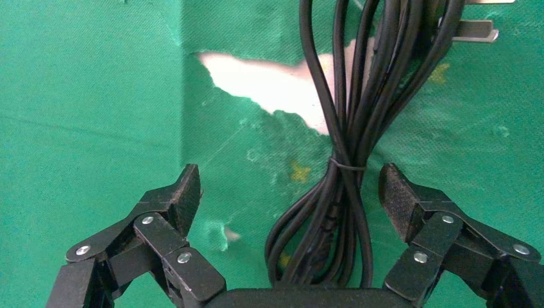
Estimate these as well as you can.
Seen from the camera, the point at (454,118) lies at a depth of 0.14 metres.
The image puts the point at (186,126) at a depth of 0.17 metres.
Depth-wise, of the point at (439,142) and the point at (91,244), the nearer is the point at (91,244).
The distance of the point at (439,142) from the point at (391,83) is about 0.05 metres.
